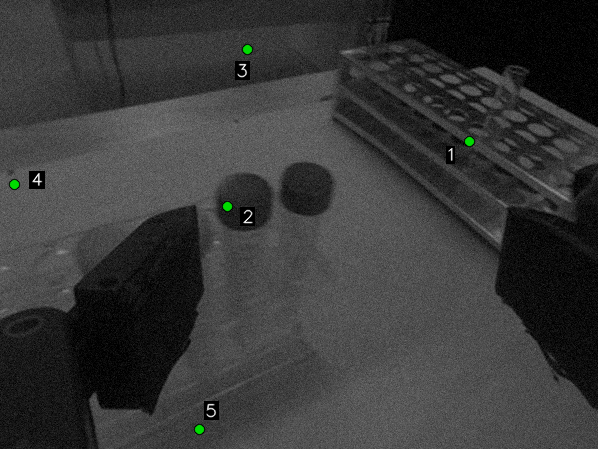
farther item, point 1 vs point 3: point 3
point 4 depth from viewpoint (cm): 31.9
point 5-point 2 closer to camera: point 2
